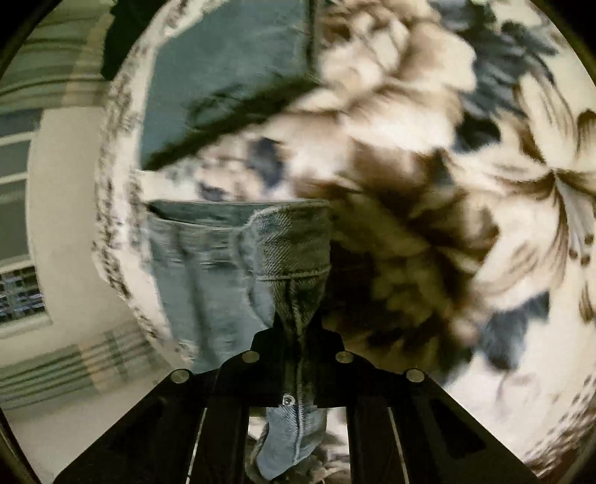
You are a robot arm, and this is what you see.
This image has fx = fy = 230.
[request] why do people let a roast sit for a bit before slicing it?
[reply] resting it helps the meat hold onto its juices when it's cut.
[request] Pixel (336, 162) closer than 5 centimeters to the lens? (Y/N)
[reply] N
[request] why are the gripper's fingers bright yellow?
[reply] they're not yellow, the gripper's fingers are black.
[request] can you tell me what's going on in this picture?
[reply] a black gripper is holding a piece of blue denim over a floral-patterned surface, with another piece of denim nearby and a window with curtains off to the side.
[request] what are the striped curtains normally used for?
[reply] covering a window and blocking light
